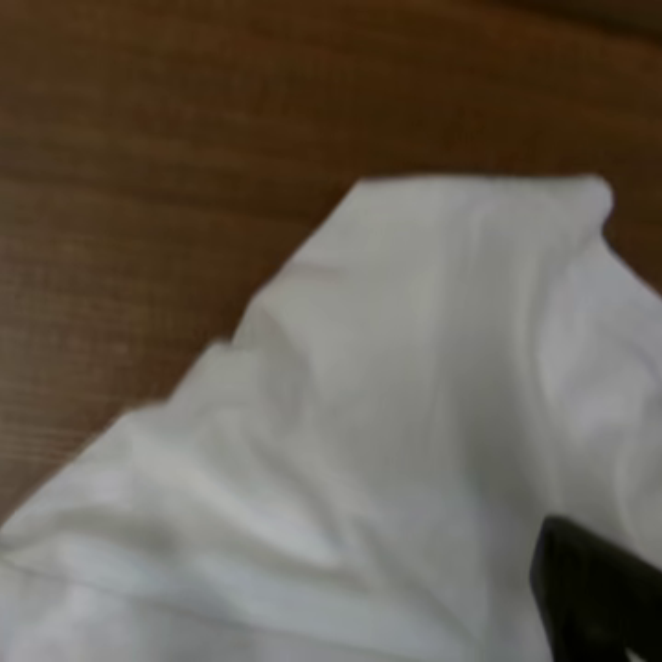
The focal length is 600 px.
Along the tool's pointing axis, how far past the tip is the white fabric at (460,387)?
9.5 cm in the pointing direction.
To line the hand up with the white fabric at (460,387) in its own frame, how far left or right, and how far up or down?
Move the gripper 6.9 cm right and 2.8 cm down.
